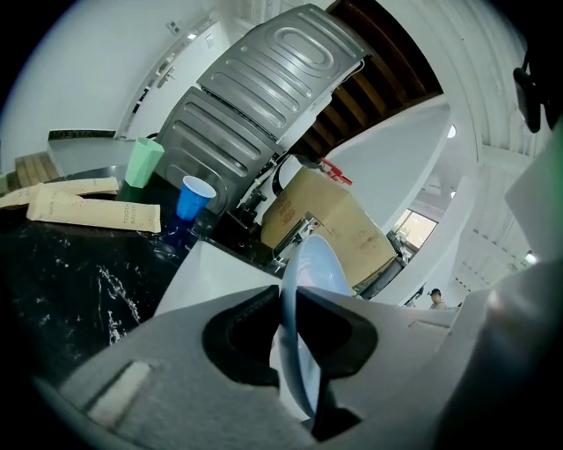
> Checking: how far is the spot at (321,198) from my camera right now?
18.0 inches
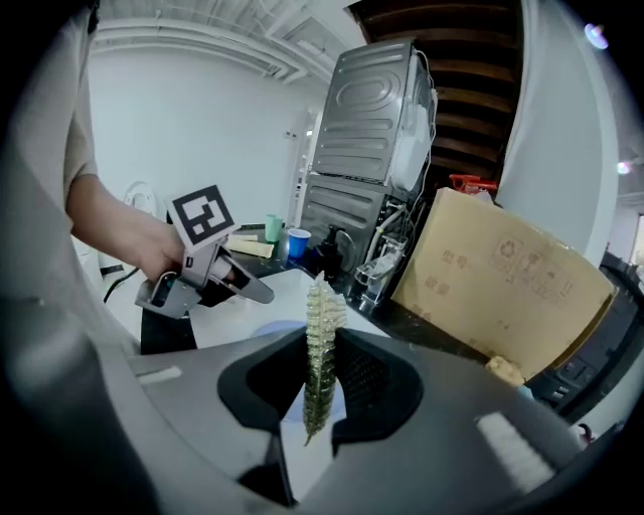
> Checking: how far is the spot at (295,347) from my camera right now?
3.3 inches
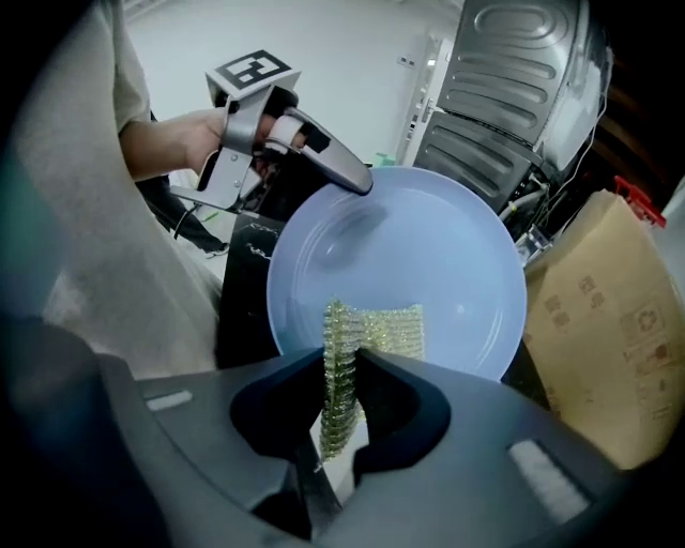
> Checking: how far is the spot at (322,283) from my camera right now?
6.2 inches
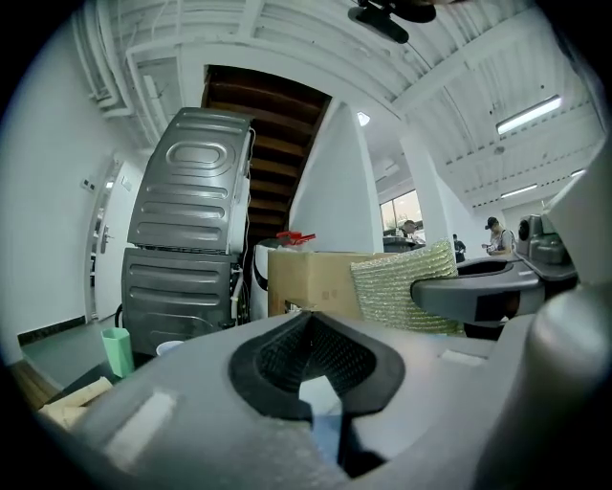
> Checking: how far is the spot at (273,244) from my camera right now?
48.4 inches
